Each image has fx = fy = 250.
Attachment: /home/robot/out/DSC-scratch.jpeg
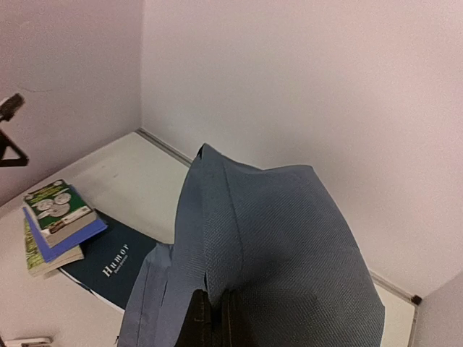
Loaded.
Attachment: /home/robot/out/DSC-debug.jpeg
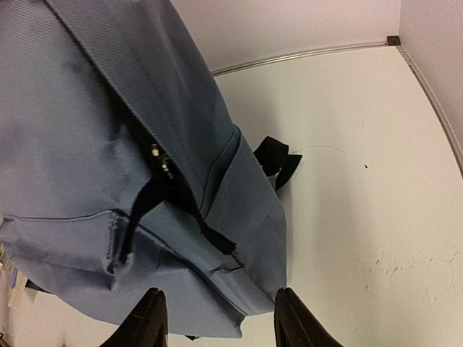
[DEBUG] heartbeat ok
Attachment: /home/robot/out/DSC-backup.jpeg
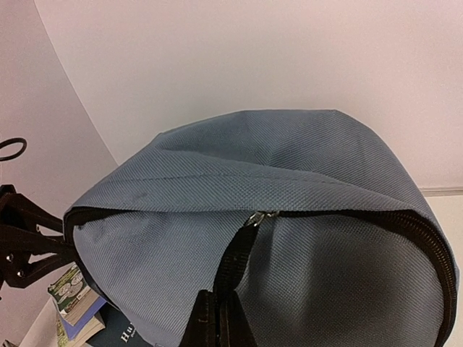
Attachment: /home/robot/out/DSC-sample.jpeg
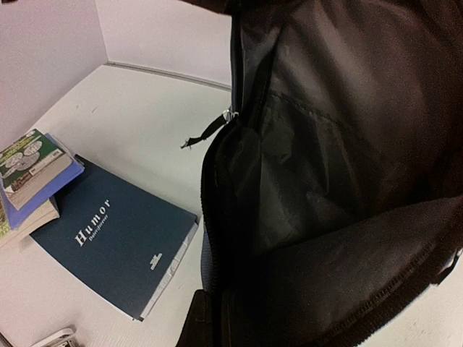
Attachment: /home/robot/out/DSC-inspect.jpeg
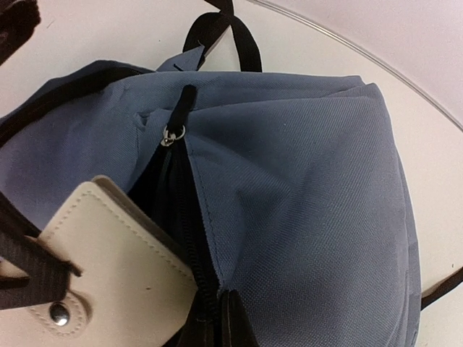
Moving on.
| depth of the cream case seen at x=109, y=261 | 8.5 cm |
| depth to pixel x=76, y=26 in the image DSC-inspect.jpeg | 32.2 cm |
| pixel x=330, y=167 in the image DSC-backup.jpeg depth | 13.4 cm |
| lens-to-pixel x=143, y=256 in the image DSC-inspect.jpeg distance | 9.2 cm |
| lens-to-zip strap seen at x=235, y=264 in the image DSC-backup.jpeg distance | 10.6 cm |
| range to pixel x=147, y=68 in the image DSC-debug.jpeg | 9.3 cm |
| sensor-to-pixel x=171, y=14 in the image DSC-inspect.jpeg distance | 33.9 cm |
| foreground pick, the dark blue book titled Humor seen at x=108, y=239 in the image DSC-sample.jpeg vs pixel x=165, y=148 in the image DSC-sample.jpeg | the dark blue book titled Humor seen at x=108, y=239 in the image DSC-sample.jpeg |
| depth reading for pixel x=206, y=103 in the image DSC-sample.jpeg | 57.0 cm |
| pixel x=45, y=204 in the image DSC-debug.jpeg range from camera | 12.6 cm |
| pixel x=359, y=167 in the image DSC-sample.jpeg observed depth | 27.9 cm |
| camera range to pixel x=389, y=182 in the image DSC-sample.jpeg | 26.5 cm |
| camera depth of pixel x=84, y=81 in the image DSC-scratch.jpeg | 62.6 cm |
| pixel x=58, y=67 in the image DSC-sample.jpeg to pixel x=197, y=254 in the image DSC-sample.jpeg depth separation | 19.4 cm |
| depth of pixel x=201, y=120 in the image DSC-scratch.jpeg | 72.3 cm |
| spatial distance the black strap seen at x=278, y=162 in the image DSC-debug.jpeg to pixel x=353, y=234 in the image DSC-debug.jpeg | 14.5 cm |
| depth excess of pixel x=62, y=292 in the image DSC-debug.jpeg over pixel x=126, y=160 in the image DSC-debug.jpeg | 6.6 cm |
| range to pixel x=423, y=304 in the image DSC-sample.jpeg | 30.8 cm |
